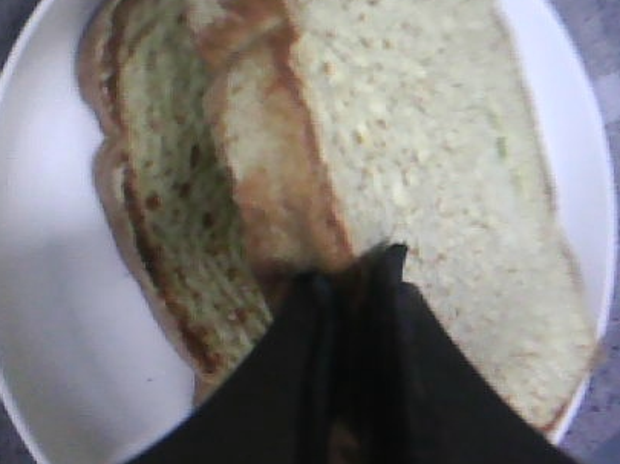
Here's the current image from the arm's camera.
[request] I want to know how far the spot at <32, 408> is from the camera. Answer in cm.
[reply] about 16.4 centimeters
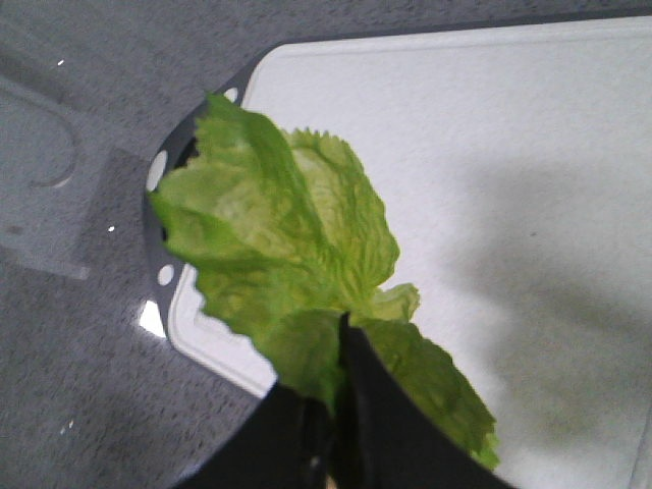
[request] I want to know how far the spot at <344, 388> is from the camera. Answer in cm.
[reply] about 9.4 centimeters
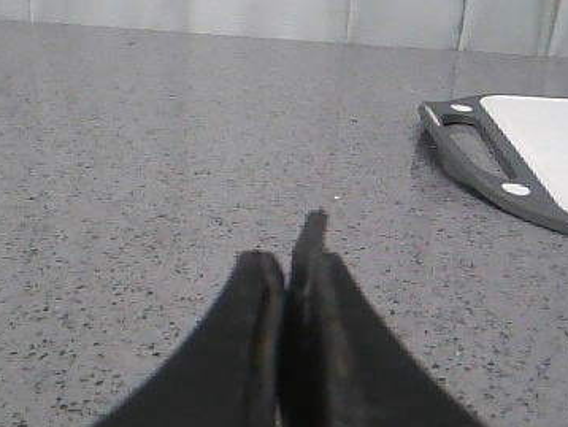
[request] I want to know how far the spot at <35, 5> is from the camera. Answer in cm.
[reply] about 76.4 centimeters
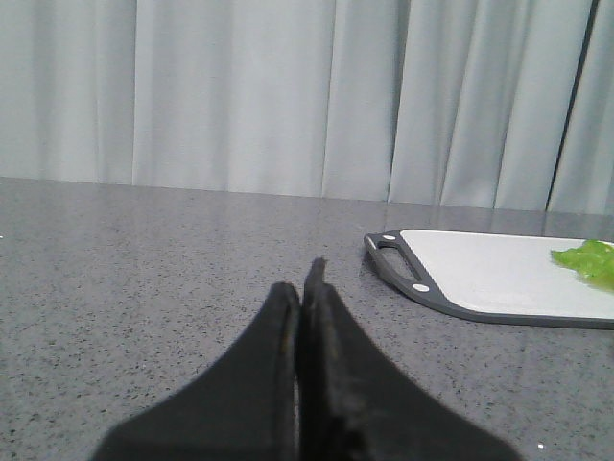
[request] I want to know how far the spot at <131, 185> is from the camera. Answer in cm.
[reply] about 78.8 centimeters
